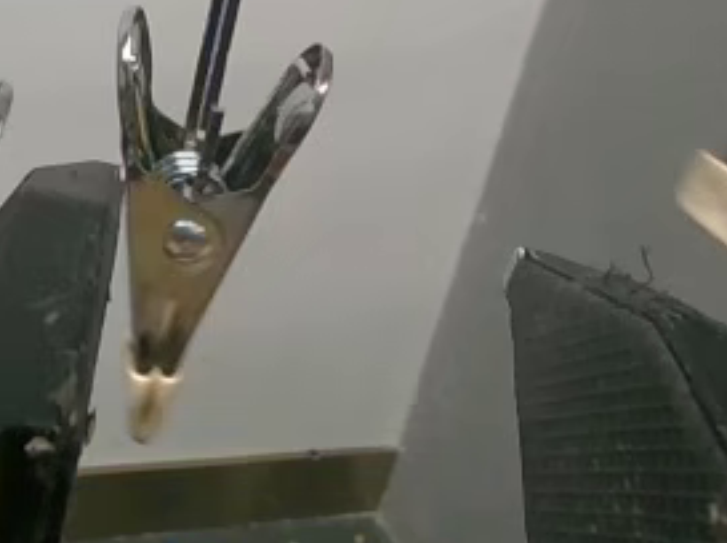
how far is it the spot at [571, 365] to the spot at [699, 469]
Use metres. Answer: Approximately 0.022 metres.
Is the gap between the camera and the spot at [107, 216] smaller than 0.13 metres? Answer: yes
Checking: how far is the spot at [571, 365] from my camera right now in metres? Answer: Its depth is about 0.098 metres.
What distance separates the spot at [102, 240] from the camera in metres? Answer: Estimated at 0.085 metres.
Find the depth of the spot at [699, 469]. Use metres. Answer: About 0.078 metres from the camera.
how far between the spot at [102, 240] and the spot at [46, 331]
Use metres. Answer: My estimate is 0.014 metres.
